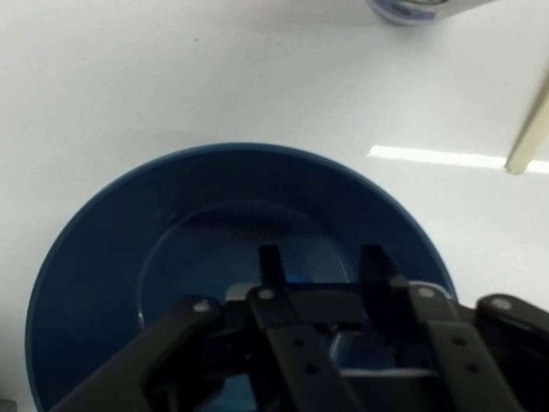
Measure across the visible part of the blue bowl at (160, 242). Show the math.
Real size ≈ 14.5 cm
Opposite edges: (29, 306), (395, 201)
Size in pixels = √((395 − 29)² + (306 − 201)²) = 381 px
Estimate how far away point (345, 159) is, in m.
0.225
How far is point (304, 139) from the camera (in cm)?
22.4
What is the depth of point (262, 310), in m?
0.119
